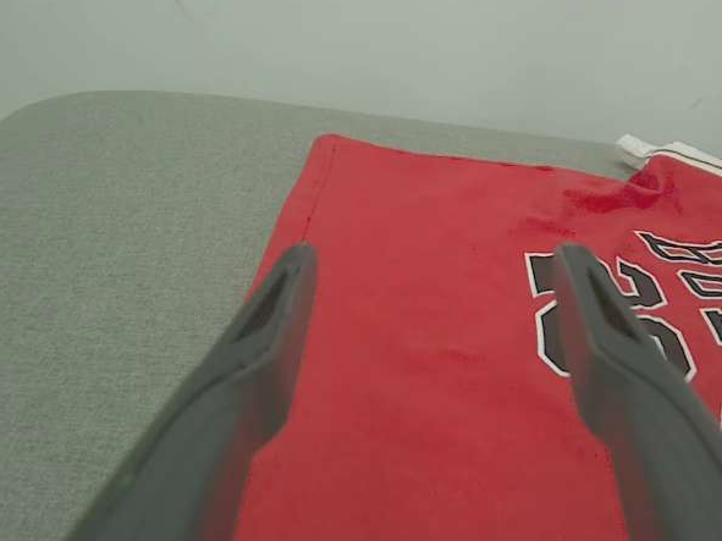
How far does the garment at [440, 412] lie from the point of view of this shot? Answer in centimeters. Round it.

~25 centimeters

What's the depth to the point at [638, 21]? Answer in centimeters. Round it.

~58 centimeters

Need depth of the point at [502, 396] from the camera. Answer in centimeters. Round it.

~26 centimeters

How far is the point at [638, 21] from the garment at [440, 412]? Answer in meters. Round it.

~0.52 meters

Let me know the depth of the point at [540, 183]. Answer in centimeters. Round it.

~38 centimeters

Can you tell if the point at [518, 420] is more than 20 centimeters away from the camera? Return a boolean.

True

